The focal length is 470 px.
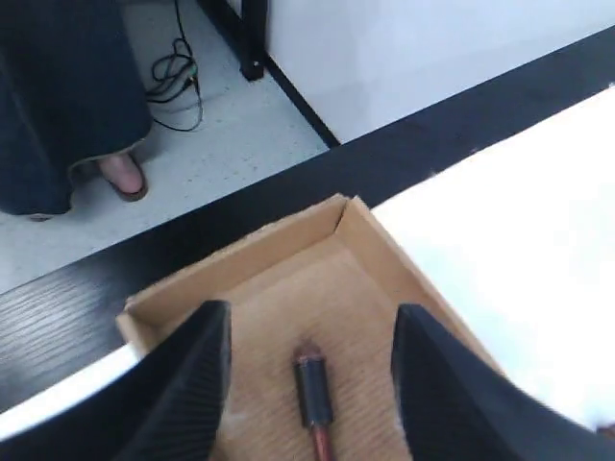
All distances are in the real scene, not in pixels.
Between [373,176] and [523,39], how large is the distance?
0.47 metres

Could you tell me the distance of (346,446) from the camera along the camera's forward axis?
0.867 ft

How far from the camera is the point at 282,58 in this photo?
132.7 centimetres

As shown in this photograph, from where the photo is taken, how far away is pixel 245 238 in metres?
0.28

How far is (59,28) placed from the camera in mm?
753

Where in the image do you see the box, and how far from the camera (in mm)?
(241, 265), 288 mm

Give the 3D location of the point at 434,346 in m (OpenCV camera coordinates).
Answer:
(0.025, 0.027, 0.094)

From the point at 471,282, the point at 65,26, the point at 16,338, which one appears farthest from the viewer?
the point at 65,26

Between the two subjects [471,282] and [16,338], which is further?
[471,282]

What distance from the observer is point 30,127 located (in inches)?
31.92

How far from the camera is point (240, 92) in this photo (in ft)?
4.45

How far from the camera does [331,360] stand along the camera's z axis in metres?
0.28

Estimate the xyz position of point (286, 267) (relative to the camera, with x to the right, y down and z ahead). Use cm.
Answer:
(-1.4, 3.8, 31.1)

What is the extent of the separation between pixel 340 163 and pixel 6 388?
10.04 inches

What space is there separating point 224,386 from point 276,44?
51.59 inches

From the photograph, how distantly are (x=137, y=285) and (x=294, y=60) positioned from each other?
42.29 inches

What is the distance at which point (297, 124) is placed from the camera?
1323mm

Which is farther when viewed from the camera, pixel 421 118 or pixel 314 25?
pixel 314 25
